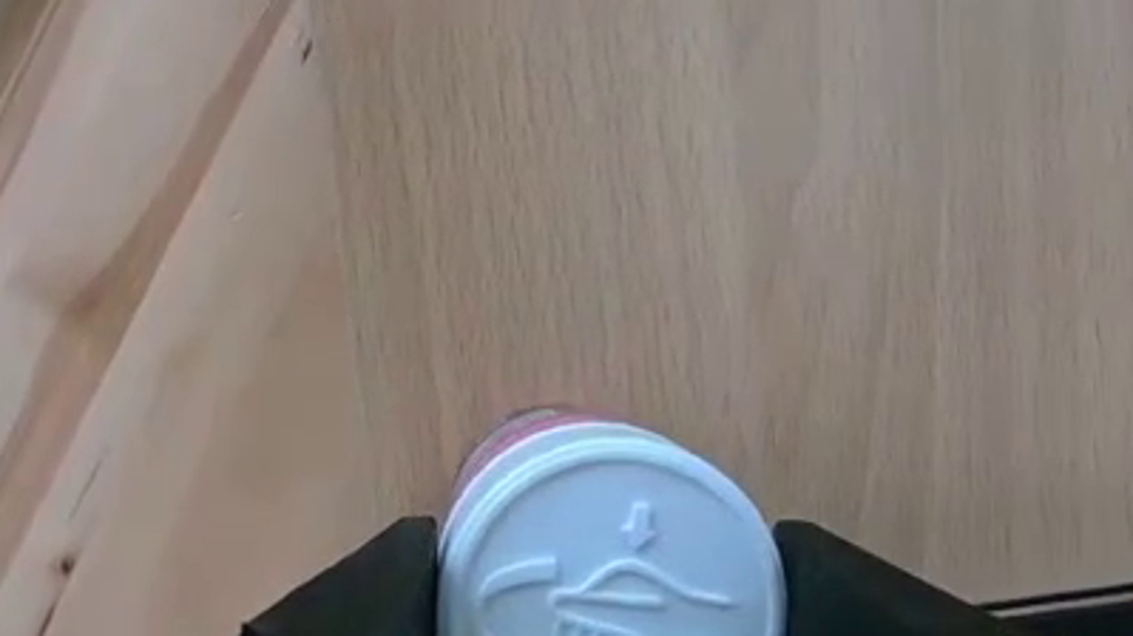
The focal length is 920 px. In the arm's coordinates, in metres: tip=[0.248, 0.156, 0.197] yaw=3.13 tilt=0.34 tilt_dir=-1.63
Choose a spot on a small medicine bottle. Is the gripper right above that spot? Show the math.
Small medicine bottle: pixel (609, 617)
Where the gripper would land: (622, 565)
Offset right in the image ≈ -0.003 m
Offset up in the image ≈ -0.003 m
Image right, in the arm's axes = (cos(yaw), sin(yaw)) = (cos(3.13), sin(3.13)) = (-1.000, 0.012)
Image up, in the arm's axes = (-sin(yaw), cos(yaw)) = (-0.012, -1.000)
Move = offset right · image right + offset up · image up = -0.003 · (-1.000, 0.012) + (-0.003) · (-0.012, -1.000) = (0.003, 0.003) m
New position = tip + move = (0.248, 0.156) + (0.003, 0.003) = (0.251, 0.159) m
Distance to move = √(0.003² + 0.003²) = 0.004 m
Lined up (within 0.02 m)? 0.004 < 0.02, so yes
